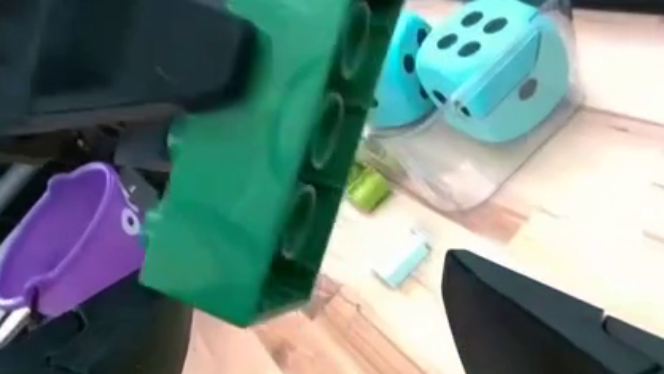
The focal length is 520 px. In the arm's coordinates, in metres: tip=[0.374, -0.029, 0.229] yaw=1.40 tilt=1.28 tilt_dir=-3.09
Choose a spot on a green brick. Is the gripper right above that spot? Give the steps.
Green brick: pixel (238, 226)
Going straight down, the gripper lands at: (322, 268)
Offset right in the picture ≈ 0.006 m, ignoring height (the point only appears left of the landing spot because of the viewpoint)
Offset up in the picture ≈ -0.017 m, ignoring height (the point only appears above the landing spot because of the viewpoint)
Picture right, in the arm's axes = (cos(yaw), sin(yaw)) = (cos(1.40), sin(1.40)) = (0.170, 0.985)
Picture up, in the arm's axes = (-sin(yaw), cos(yaw)) = (-0.985, 0.170)
Move = offset right * picture right + offset up * picture up = 0.006 * (0.170, 0.985) + (-0.017) * (-0.985, 0.170) = (0.018, 0.003) m
Goal = tip + move = (0.374, -0.029) + (0.018, 0.003) = (0.392, -0.026) m
Length of the move = sqrt(0.018^2 + 0.003^2) = 0.018 m
Lined up (within 0.02 m)? 0.018 < 0.02, so yes
